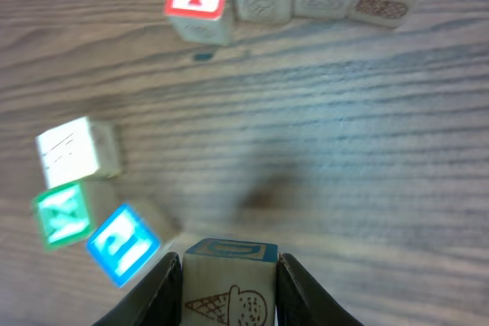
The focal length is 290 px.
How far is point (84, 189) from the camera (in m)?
0.16
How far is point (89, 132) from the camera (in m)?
0.16
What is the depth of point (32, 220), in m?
0.19
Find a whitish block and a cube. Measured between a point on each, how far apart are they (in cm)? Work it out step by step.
Whitish block: at (227, 266), depth ≈ 8.7 cm
Cube: at (77, 204), depth ≈ 15.4 cm
Offset in the image plane ≈ 8.0 cm
Depth offset = 15.4 − 8.7 = 6.7 cm
Straight-line distance = √(offset in the image plane² + depth offset²) = √(8.0² + 6.7²) = 10.4 cm
